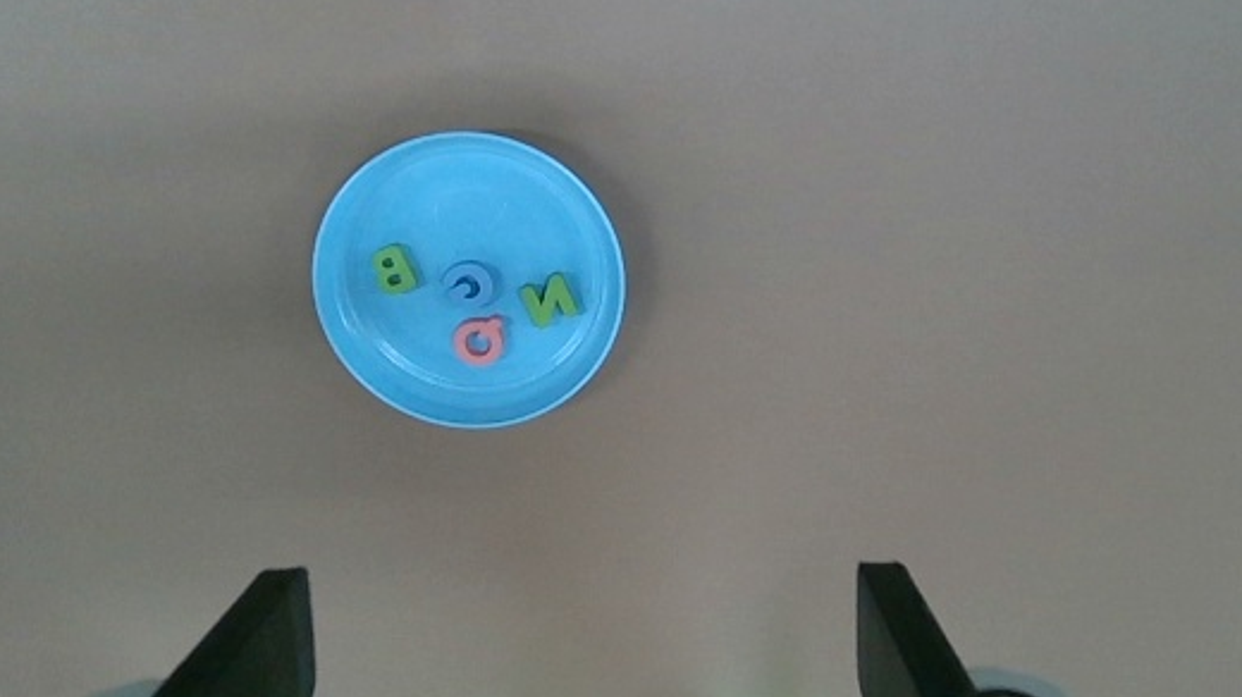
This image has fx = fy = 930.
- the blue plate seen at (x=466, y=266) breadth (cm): 19.7
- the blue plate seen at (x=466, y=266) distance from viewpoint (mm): 601
